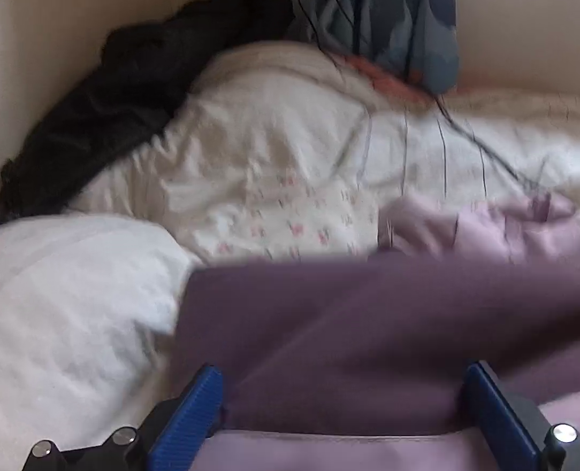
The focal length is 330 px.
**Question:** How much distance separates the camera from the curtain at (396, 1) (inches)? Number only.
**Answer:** 21.4

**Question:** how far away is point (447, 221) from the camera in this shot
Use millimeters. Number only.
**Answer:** 213

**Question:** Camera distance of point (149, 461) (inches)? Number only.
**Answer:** 2.5

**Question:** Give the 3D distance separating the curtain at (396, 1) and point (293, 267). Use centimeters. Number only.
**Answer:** 66.5

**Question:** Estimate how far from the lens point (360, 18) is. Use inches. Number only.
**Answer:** 23.2

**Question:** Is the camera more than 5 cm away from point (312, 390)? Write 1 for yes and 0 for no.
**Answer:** 1

